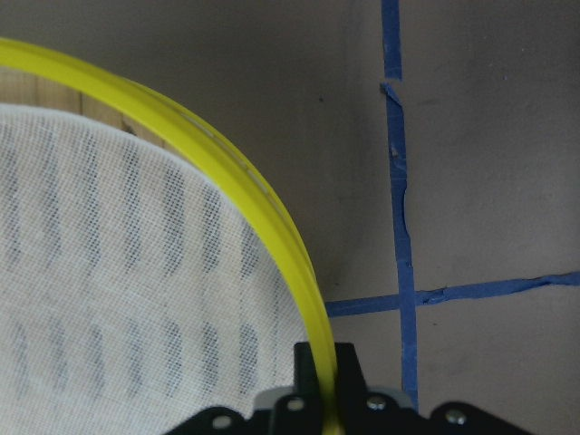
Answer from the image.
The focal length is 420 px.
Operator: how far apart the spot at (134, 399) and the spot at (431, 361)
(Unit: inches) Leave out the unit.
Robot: 7.3
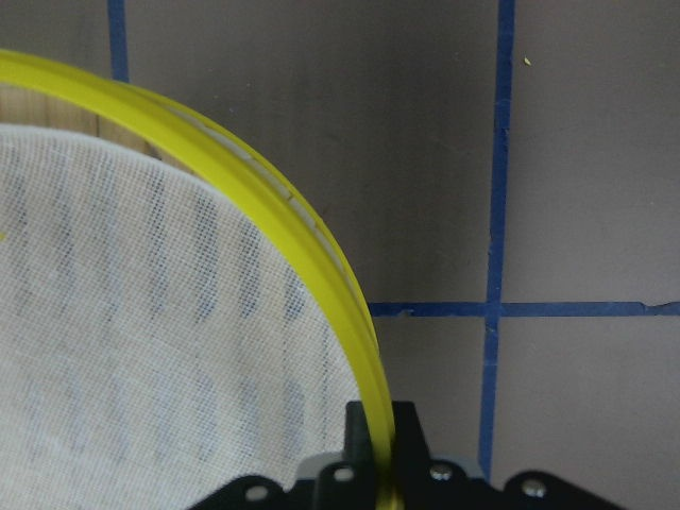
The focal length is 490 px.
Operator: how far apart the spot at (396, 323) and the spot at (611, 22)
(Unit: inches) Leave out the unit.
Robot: 9.0
